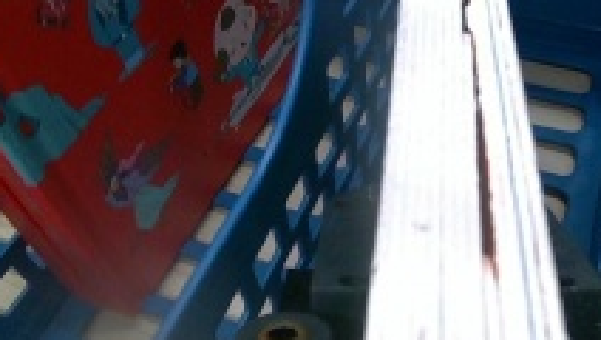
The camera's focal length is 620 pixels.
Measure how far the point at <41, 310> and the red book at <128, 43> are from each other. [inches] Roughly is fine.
4 inches.
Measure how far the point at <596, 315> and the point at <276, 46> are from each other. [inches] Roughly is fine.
8 inches.
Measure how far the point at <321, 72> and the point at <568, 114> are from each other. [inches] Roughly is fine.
6 inches.
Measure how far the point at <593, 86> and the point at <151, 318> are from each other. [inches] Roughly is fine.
8 inches.
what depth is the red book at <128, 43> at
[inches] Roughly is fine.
7 inches.
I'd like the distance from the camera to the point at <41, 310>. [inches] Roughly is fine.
8 inches.
